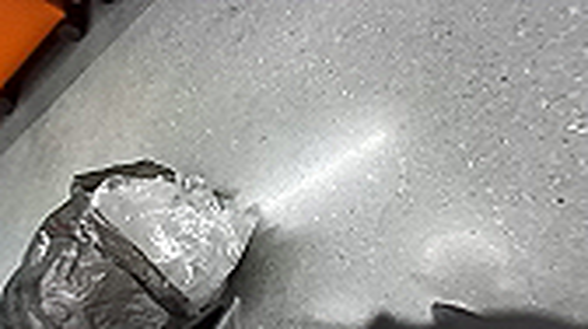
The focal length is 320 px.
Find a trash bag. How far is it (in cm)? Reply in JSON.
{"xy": [134, 250], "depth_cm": 34.4}
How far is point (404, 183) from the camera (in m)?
0.416
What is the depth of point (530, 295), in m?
0.325
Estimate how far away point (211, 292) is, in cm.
38.5
